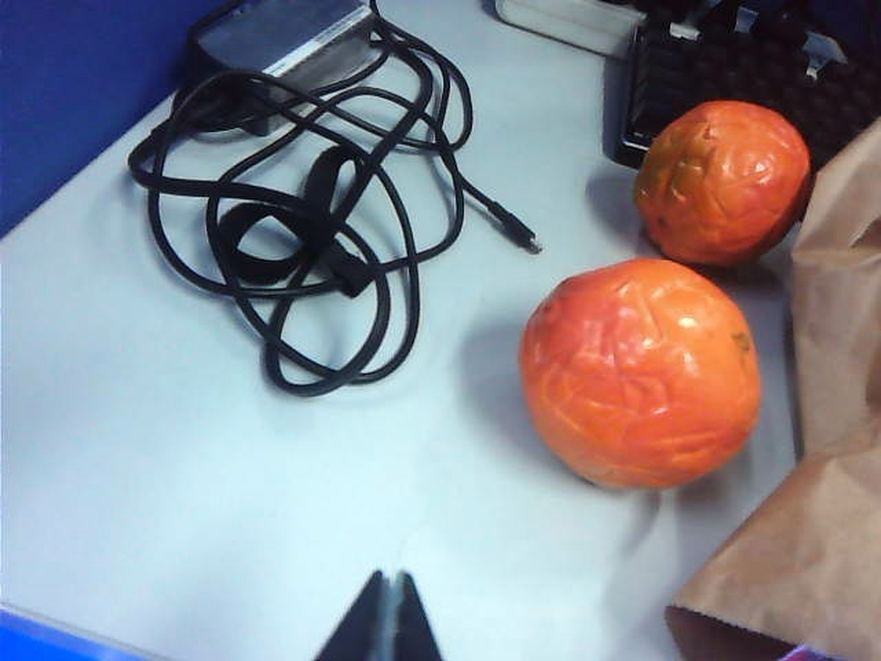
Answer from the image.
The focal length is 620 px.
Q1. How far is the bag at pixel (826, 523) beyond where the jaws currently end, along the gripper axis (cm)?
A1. around 6 cm

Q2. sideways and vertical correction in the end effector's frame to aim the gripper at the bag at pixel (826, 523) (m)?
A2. right by 0.11 m and down by 0.04 m

